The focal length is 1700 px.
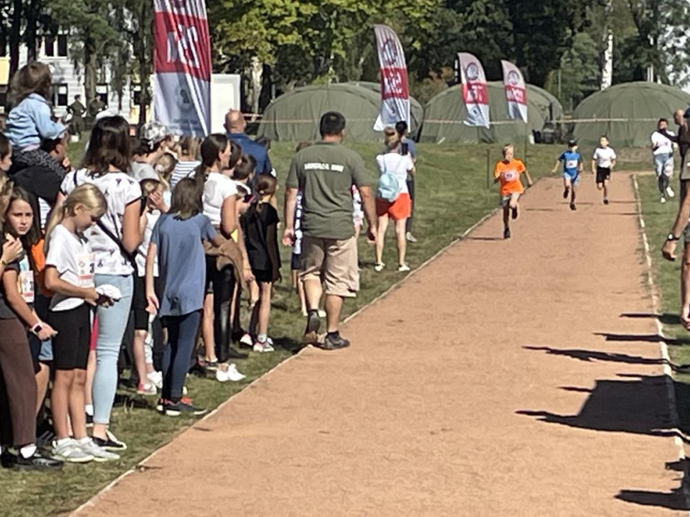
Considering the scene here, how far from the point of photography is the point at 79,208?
10.3m

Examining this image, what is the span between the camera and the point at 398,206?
22994 mm

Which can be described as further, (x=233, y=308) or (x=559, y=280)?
(x=559, y=280)

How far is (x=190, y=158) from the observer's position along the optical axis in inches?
566

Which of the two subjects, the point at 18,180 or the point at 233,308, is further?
the point at 233,308

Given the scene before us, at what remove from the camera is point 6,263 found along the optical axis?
990cm

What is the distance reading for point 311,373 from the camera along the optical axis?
47.5 ft

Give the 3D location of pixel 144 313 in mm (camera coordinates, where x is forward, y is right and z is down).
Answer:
(12814, -1508, 413)

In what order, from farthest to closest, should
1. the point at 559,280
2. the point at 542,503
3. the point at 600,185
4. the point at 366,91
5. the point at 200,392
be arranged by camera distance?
the point at 366,91, the point at 600,185, the point at 559,280, the point at 200,392, the point at 542,503

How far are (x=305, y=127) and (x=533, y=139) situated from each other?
10750 mm

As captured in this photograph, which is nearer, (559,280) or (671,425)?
(671,425)

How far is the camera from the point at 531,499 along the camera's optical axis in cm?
953

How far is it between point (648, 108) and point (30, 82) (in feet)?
184

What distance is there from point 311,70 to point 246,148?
205 ft

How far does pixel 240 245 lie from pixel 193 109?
52.3 inches

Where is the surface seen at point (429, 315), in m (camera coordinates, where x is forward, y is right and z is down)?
(18.52, 0.92, 0.62)

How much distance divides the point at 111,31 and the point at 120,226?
212ft

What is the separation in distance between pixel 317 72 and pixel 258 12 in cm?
725

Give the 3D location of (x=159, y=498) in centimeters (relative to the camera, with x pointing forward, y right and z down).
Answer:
(957, -105, 135)

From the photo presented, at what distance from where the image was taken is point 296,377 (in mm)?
14208

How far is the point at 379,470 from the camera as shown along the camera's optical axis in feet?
33.9

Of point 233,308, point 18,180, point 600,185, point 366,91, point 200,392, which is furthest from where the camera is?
point 366,91

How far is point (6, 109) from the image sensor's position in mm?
12449
